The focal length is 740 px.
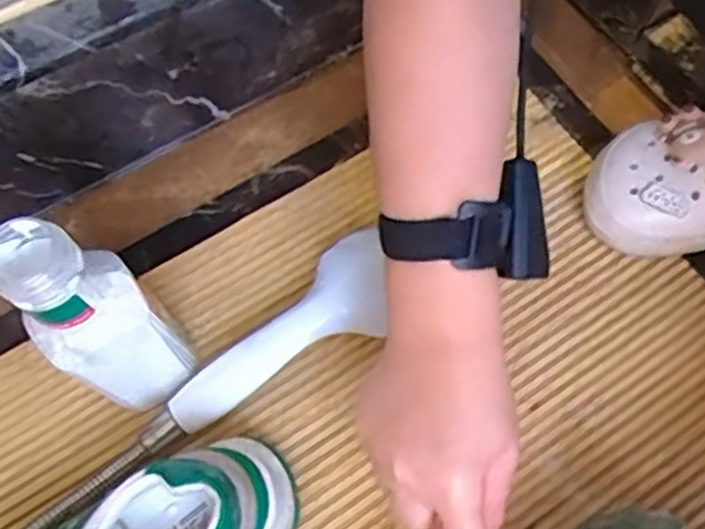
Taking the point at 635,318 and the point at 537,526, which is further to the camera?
the point at 635,318

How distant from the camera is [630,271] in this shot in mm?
546

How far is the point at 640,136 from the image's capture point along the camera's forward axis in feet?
1.778

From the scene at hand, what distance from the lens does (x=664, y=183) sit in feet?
1.696

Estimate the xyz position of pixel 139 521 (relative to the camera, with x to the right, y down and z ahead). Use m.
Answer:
(-0.125, 0.153, 0.462)

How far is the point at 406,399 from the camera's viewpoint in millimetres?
380

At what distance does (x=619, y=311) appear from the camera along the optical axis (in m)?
0.533

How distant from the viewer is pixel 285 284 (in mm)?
560

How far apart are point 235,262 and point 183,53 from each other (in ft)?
0.522

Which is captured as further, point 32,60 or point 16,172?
point 16,172

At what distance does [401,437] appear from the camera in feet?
1.234

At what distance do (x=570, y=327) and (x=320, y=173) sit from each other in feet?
0.758

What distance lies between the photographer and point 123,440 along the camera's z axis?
52.3 centimetres

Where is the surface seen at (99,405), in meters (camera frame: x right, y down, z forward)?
(-0.172, 0.096, 0.531)

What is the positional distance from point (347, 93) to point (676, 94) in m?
0.287

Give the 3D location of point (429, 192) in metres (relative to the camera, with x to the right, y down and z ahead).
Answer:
(0.039, -0.036, 0.361)

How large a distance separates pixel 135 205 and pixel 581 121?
1.258 ft

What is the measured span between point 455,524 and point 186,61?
37.9cm

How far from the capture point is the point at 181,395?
0.504 meters

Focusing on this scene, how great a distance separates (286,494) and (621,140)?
1.149 ft

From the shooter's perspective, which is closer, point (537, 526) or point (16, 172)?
point (537, 526)
